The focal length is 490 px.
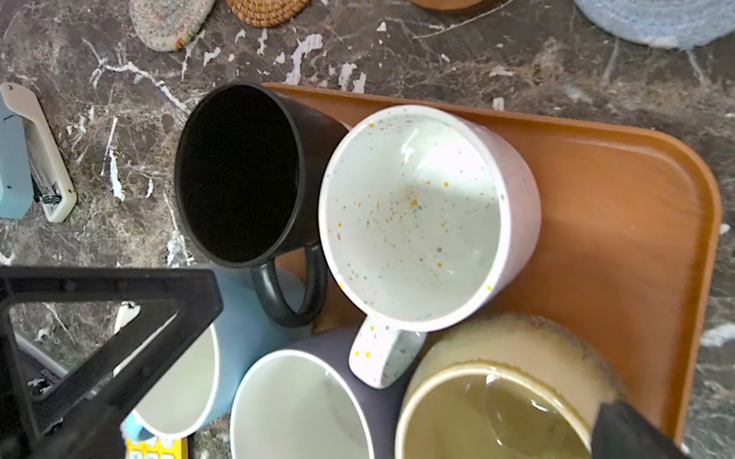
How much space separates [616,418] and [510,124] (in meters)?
0.204

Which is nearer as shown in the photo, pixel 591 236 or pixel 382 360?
pixel 382 360

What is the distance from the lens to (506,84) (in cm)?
28.3

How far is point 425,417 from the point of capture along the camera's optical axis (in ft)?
0.759

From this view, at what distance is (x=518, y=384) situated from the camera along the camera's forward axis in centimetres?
20.2

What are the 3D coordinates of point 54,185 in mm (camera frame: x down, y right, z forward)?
(-42, -316, 481)

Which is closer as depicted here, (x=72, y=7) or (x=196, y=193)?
(x=196, y=193)

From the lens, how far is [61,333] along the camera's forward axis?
504 mm

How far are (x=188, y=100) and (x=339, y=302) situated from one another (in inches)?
8.27

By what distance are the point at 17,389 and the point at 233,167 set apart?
0.176 metres

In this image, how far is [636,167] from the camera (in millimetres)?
253

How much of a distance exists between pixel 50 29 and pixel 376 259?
479mm

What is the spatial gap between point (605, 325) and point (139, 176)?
1.259ft

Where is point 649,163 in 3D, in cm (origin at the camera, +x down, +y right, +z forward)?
(-3.2, 14.2, 24.9)

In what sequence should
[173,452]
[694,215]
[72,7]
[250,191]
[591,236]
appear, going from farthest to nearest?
[72,7] → [173,452] → [250,191] → [591,236] → [694,215]

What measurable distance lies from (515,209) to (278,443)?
0.186 meters

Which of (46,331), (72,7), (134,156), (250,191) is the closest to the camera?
(250,191)

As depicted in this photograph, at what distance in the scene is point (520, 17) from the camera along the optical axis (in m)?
0.276

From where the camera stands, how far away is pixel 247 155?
0.989ft

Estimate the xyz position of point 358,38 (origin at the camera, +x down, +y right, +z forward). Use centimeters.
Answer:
(-12.5, -0.6, 32.6)

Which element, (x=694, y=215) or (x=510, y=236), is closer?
(x=510, y=236)

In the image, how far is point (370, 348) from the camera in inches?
9.15

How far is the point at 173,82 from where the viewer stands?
0.413m
